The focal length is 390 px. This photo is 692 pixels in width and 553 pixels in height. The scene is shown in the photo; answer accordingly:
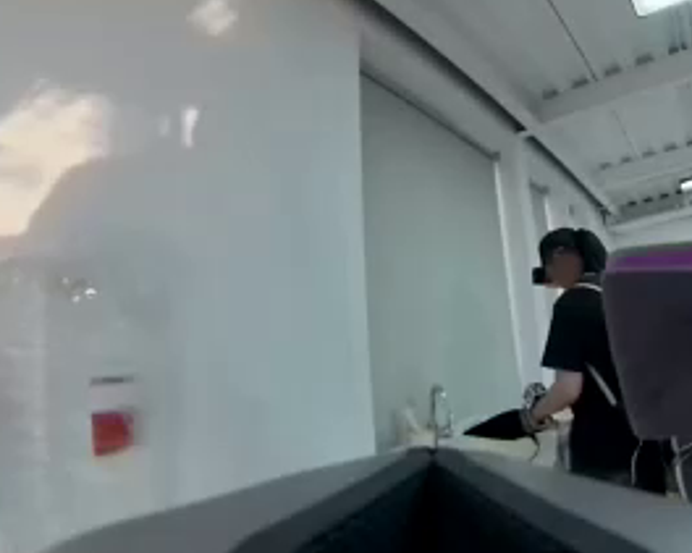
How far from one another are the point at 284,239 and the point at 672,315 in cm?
111.0

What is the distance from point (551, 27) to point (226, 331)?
7.866 feet

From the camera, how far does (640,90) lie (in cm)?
209.6

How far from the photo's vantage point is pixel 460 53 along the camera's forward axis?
75.57 inches

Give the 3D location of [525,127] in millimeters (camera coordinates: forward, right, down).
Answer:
(2726, 1365, -1180)

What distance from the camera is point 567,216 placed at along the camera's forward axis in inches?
139.83

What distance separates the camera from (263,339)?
3.656 ft

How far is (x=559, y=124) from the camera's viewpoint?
8.708 ft

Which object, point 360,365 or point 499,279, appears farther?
point 499,279

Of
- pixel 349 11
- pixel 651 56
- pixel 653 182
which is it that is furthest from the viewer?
pixel 653 182

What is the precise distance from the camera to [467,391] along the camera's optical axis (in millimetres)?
1981

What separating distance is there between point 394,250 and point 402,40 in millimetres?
1100

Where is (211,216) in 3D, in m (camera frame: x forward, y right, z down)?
(1.078, -0.369, -0.160)

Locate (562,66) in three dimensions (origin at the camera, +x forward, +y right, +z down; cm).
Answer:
(224.2, 144.4, -147.6)

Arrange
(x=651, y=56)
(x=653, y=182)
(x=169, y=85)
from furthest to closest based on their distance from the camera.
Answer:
(x=653, y=182) → (x=651, y=56) → (x=169, y=85)

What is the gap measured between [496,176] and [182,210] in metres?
2.409

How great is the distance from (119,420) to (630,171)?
467.6 centimetres

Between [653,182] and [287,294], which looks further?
[653,182]

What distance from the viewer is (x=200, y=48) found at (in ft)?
3.684

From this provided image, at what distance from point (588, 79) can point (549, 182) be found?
3.559 ft

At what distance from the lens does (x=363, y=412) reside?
50.65 inches

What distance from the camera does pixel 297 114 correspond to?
4.413 ft

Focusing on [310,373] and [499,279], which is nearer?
[310,373]
